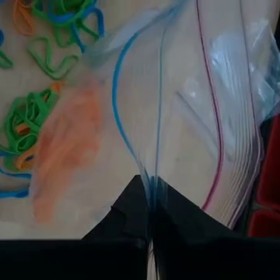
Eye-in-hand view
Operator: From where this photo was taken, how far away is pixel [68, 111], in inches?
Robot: Roughly 10.5 inches.
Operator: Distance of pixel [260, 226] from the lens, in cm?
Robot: Roughly 116.4 centimetres.
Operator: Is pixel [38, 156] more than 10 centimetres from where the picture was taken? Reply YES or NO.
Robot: YES.
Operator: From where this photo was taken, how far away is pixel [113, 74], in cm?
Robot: Roughly 30.0 centimetres.
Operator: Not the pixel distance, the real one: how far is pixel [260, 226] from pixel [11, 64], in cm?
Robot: Roughly 122.8 centimetres.
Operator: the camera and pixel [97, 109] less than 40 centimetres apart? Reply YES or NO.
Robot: YES.
